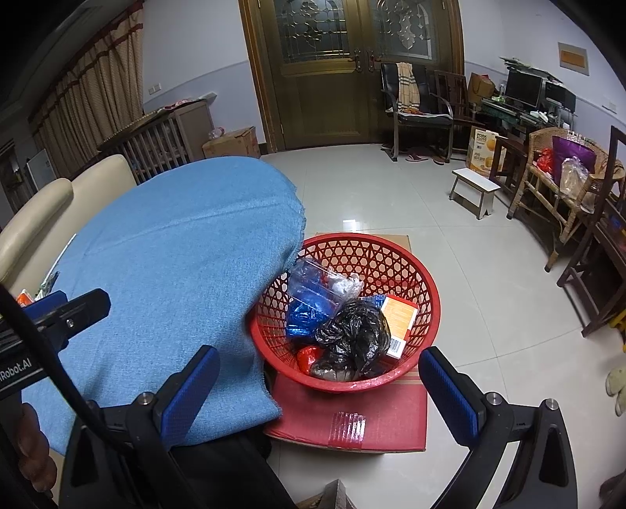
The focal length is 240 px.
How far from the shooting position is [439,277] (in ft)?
3.302

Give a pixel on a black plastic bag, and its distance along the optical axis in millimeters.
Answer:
(356, 333), 290 millimeters

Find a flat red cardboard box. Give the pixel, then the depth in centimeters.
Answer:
(352, 415), 31.0 centimeters

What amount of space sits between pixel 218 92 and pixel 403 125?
192.3cm

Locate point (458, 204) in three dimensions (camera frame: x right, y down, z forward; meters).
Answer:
(0.981, -0.493, 1.394)

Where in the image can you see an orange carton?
(399, 317)

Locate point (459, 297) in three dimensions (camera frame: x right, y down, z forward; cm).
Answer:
(62.3, 9.5, 91.4)

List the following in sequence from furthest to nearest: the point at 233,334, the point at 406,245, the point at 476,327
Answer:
the point at 476,327 → the point at 406,245 → the point at 233,334

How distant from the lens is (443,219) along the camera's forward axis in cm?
129.2

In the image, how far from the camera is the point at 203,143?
1.966 meters

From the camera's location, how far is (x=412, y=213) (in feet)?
4.457

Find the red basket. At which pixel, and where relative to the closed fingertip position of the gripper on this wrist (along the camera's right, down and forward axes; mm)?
(395, 255), offset (119, -68, 220)

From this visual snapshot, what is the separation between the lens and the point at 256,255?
0.294 meters

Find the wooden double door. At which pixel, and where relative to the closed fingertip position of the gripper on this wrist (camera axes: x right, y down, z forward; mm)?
[325, 78], offset (94, -2053, 1724)

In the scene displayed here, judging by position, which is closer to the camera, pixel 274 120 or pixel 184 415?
pixel 184 415

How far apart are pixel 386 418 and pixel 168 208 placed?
58.9cm

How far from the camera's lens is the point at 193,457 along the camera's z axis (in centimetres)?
17.6

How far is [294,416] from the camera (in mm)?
320

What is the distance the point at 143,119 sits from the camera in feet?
4.617

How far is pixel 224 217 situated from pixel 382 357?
1.047 feet

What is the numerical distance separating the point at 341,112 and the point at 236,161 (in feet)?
7.132

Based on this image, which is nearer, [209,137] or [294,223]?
[294,223]
